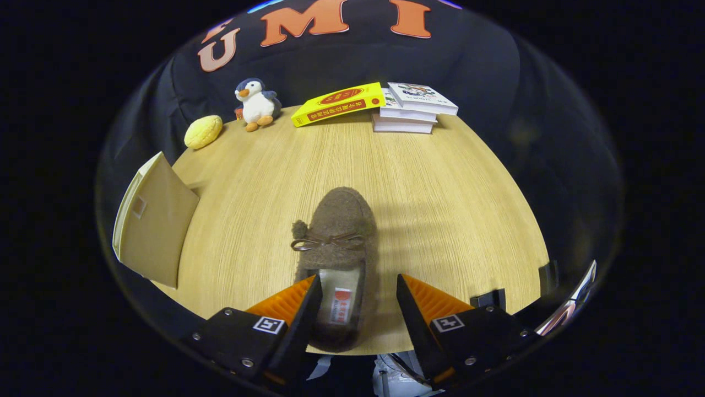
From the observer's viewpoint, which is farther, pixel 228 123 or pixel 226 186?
pixel 228 123

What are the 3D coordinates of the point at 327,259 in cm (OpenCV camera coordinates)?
(-2.8, 5.6, 15.7)

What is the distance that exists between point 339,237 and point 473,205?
0.825 ft

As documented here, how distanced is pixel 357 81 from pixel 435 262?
728mm

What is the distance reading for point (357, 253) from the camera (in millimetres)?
160

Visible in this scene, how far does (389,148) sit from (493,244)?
0.998 ft

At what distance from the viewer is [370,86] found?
1.417ft

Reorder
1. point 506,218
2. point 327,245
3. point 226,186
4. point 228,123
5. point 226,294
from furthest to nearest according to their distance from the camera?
1. point 228,123
2. point 226,186
3. point 506,218
4. point 226,294
5. point 327,245

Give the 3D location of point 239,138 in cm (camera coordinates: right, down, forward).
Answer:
(-39.6, -25.7, 47.2)

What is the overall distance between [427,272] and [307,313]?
176mm

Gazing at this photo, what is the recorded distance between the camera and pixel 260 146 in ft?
1.39

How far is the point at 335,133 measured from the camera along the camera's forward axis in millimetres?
426

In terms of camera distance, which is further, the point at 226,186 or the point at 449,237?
the point at 226,186

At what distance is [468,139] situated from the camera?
40.1 centimetres

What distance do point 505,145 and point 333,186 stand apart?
942mm

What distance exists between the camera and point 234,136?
1.602 ft

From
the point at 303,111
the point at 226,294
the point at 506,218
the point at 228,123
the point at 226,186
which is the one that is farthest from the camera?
the point at 228,123

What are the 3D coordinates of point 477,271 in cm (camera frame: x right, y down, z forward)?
(17.5, 10.9, 20.6)

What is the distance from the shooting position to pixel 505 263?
20.4 cm

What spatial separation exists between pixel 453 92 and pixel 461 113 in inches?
4.76

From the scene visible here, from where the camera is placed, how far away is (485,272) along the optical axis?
0.20 metres

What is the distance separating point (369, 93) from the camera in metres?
0.38
